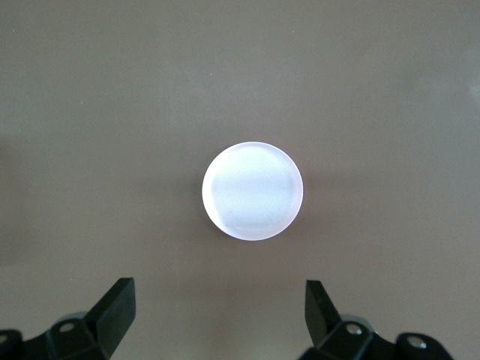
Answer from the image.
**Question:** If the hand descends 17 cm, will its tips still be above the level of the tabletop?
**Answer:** Yes.

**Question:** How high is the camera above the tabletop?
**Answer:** 54 cm.

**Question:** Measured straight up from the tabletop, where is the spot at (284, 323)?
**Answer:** 0 cm.

